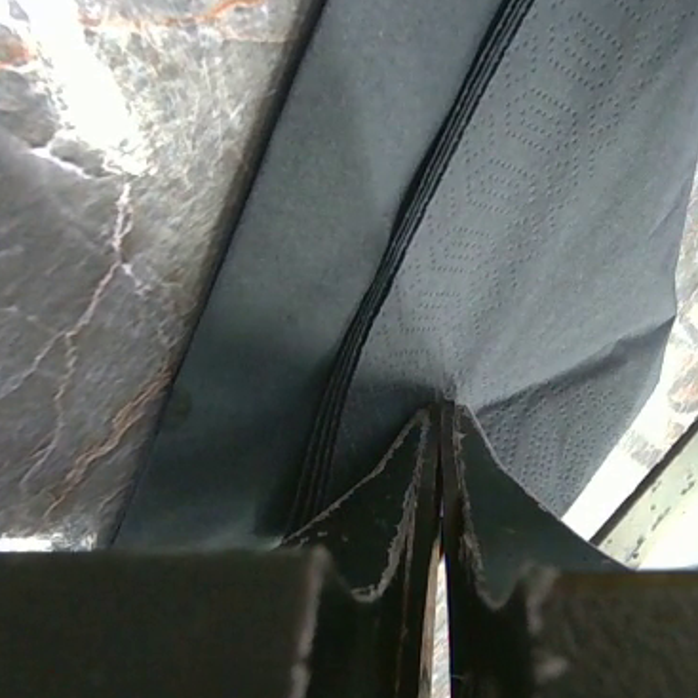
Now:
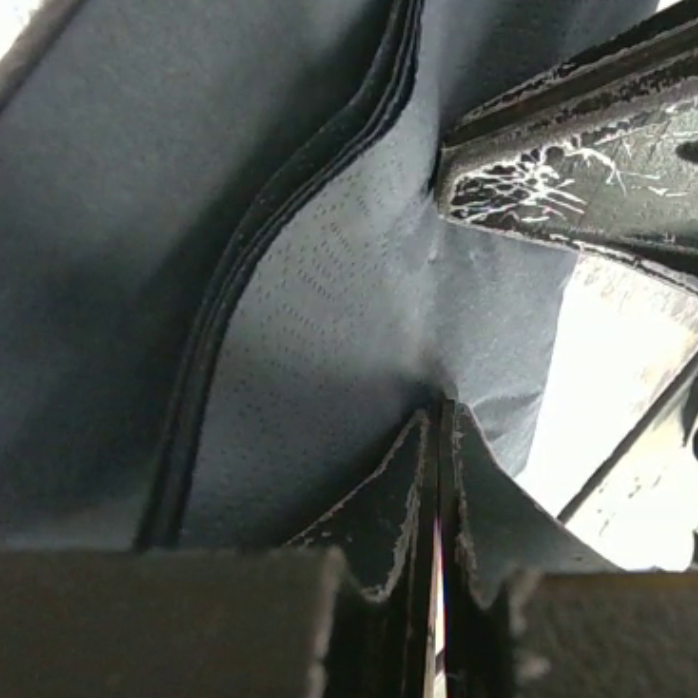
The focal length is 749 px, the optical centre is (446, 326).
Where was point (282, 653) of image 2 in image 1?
on the gripper
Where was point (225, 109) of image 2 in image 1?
[343, 241]
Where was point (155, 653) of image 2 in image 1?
on the gripper
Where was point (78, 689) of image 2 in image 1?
on the gripper
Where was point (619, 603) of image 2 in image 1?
on the gripper
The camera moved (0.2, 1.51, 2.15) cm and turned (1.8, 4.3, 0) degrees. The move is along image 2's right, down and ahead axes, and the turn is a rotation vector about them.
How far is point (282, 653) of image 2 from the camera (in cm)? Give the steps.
In image 1: it moves with the camera, so can't triangulate
Depth by eye ≈ 3.1 cm
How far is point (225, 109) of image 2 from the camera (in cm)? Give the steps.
In image 1: (343, 241)
Lens distortion: small
With the camera's turn undone = (343, 241) rotated by (-1.8, -4.3, 0) degrees = (285, 264)
Shift in y = 264 - 109 = 155 px
Pixels from centre = 264 - 326 = -62 px
Depth = (focal length × move down - pixels from centre × move ahead) / shift = (749 × 1.51 - (-62) × 2.15) / 155 = (1130.99 - (-133.3)) / 155 = 1264.29 / 155 = 8.2 cm
